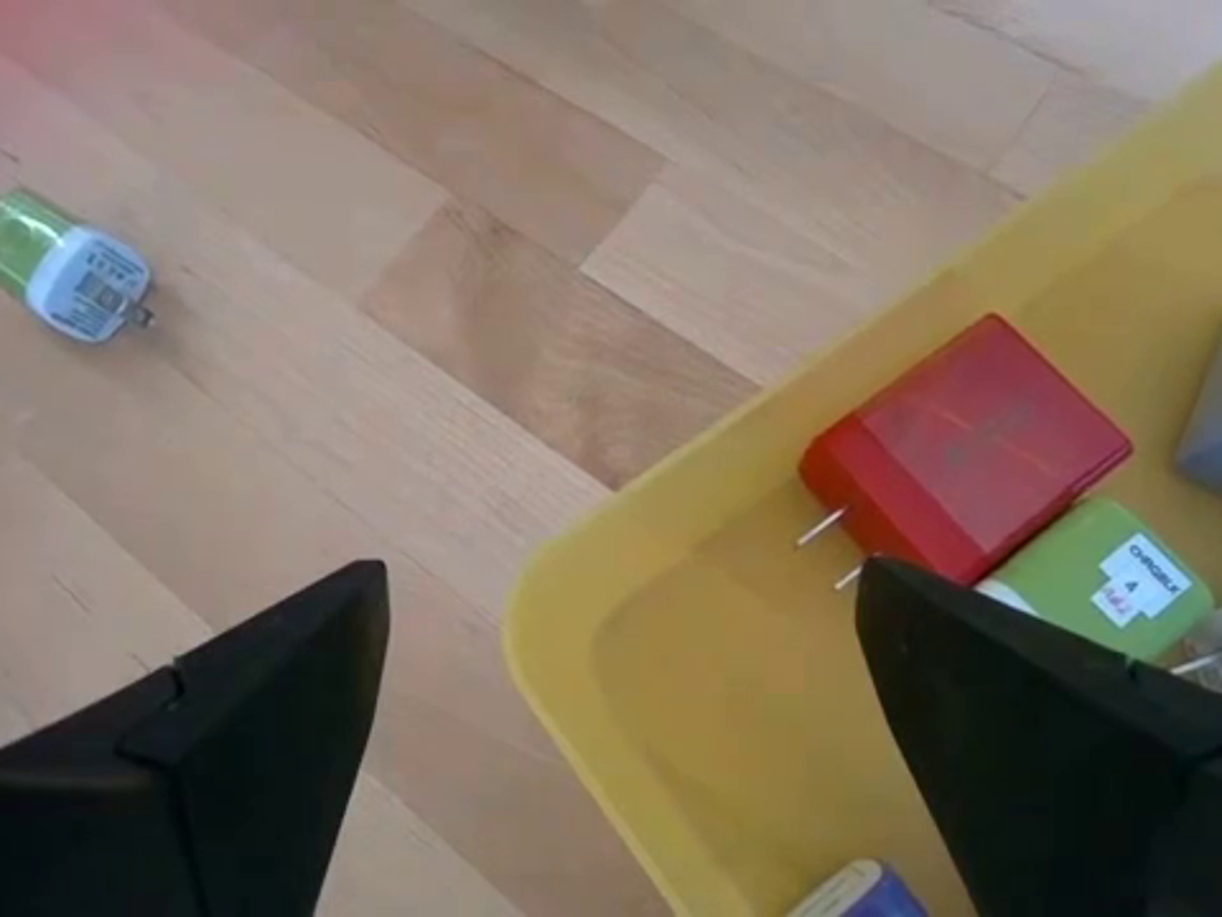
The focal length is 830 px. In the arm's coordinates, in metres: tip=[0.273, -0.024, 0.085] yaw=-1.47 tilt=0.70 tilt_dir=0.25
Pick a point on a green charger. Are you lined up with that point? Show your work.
Green charger: pixel (1095, 576)
Where the gripper would land if lowered straight down: (651, 667)
Gap right in the picture ≈ 0.092 m
Gap up in the picture ≈ 0.014 m
Picture right, in the arm's axes = (cos(yaw), sin(yaw)) = (cos(-1.47), sin(-1.47)) = (0.101, -0.995)
Picture up, in the arm's axes = (-sin(yaw), cos(yaw)) = (0.995, 0.101)
Move = gap right * picture right + gap up * picture up = 0.092 * (0.101, -0.995) + 0.014 * (0.995, 0.101) = (0.023, -0.090) m
Target = tip + move = (0.273, -0.024) + (0.023, -0.090) = (0.296, -0.114) m
Distance to move = sqrt(0.023^2 + (-0.090)^2) = 0.093 m
Lined up (within 0.02 m)? 0.093 >= 0.02, so no
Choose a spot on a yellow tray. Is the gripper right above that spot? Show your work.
Yellow tray: pixel (681, 650)
Where the gripper would land if lowered straight down: (651, 667)
Gap right in the picture ≈ 0.007 m
Gap up in the picture ≈ 0.003 m
Picture right, in the arm's axes = (cos(yaw), sin(yaw)) = (cos(-1.47), sin(-1.47)) = (0.101, -0.995)
Picture up, in the arm's axes = (-sin(yaw), cos(yaw)) = (0.995, 0.101)
Move = gap right * picture right + gap up * picture up = 0.007 * (0.101, -0.995) + 0.003 * (0.995, 0.101) = (0.004, -0.007) m
Target = tip + move = (0.273, -0.024) + (0.004, -0.007) = (0.277, -0.031) m
Distance to move = sqrt(0.004^2 + (-0.007)^2) = 0.008 m
Lined up (within 0.02 m)? 0.008 < 0.02, so yes
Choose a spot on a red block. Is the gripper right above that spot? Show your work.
Red block: pixel (963, 457)
Where the gripper would land if lowered straight down: (651, 667)
Gap right in the picture ≈ 0.071 m
Gap up in the picture ≈ 0.042 m
Picture right, in the arm's axes = (cos(yaw), sin(yaw)) = (cos(-1.47), sin(-1.47)) = (0.101, -0.995)
Picture up, in the arm's axes = (-sin(yaw), cos(yaw)) = (0.995, 0.101)
Move = gap right * picture right + gap up * picture up = 0.071 * (0.101, -0.995) + 0.042 * (0.995, 0.101) = (0.049, -0.066) m
Target = tip + move = (0.273, -0.024) + (0.049, -0.066) = (0.322, -0.090) m
Distance to move = sqrt(0.049^2 + (-0.066)^2) = 0.082 m
Lined up (within 0.02 m)? 0.082 >= 0.02, so no
